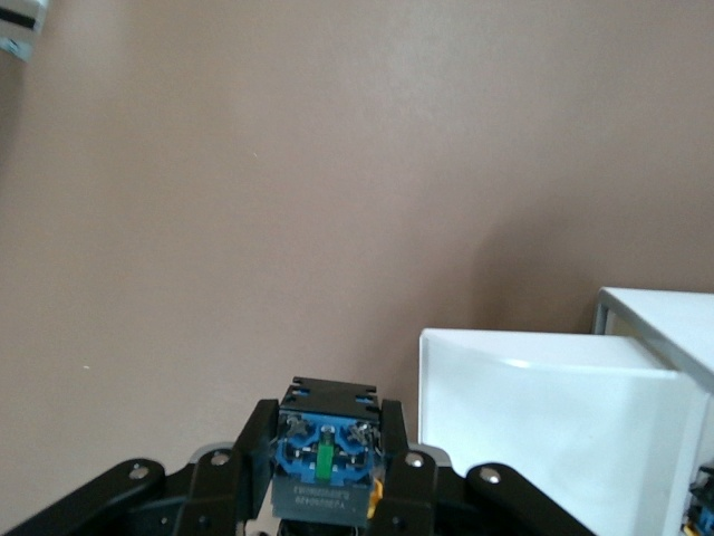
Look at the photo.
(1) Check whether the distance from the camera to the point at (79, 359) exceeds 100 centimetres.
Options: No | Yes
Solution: No
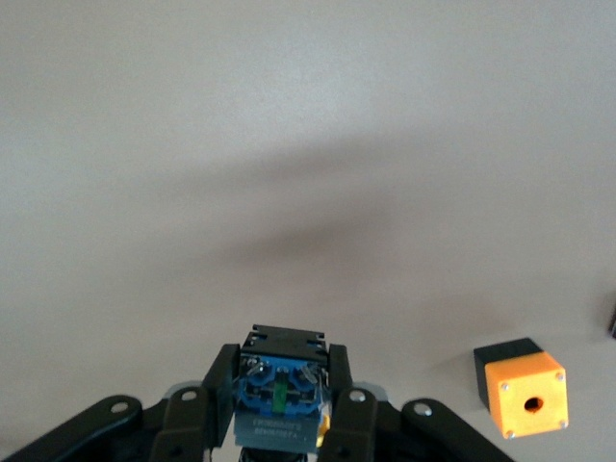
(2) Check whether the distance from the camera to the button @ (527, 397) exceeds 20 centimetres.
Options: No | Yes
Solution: Yes
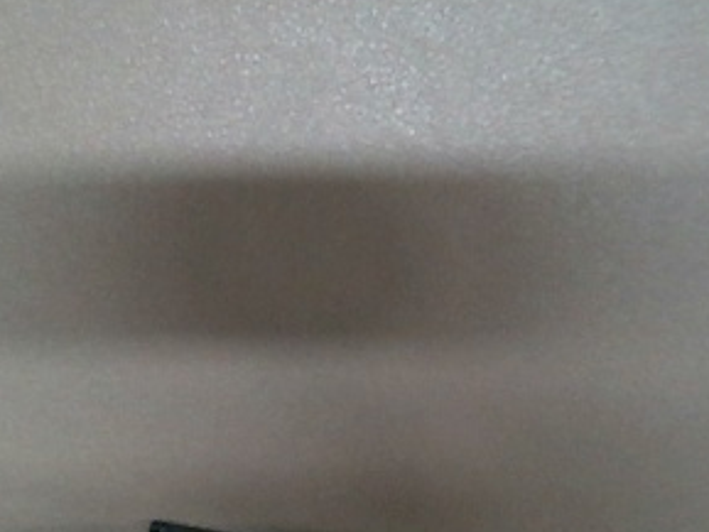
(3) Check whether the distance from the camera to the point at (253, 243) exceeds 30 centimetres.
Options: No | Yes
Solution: No
